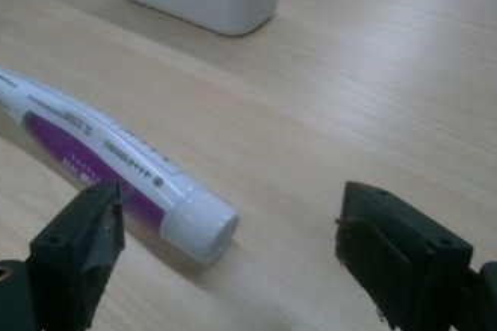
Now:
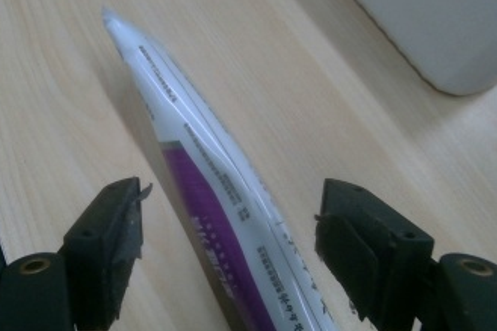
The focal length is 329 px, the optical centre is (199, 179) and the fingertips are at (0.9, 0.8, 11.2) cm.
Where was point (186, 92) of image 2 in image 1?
[24, 80]
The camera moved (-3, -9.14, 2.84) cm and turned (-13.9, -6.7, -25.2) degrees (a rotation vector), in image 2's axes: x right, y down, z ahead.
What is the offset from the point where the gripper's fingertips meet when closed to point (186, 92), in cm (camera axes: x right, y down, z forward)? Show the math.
Same point in image 1: (24, 80)
Lens distortion: small
With the camera's turn undone = (24, 80) rotated by (13.9, 6.7, 25.2) degrees = (130, -72)
Shift in y = -72 − 92 = -164 px
Pixels from centre = -72 − 179 = -251 px
Depth = (focal length × move down − pixels from centre × move ahead) ÷ shift = (329 × (-9.14) − (-251) × 2.84) ÷ (-164) = (-3007.06 − (-712.84)) ÷ (-164) = -2294.22 ÷ (-164) = 14.0 cm
Right of the camera = (x − centre x) × depth ÷ focal length = (186 − 199) × 14.0 ÷ 329 = -0.6 cm
Down from the camera = (y − centre y) × depth ÷ focal length = (92 − 179) × 14.0 ÷ 329 = -3.7 cm
From the fingertips = (right, down, depth) − fingertips = (-0.6, -3.7, 14.0) − (0.9, 0.8, 11.2) = (-1.5, -4.5, 2.8) cm
Between the fingers? no
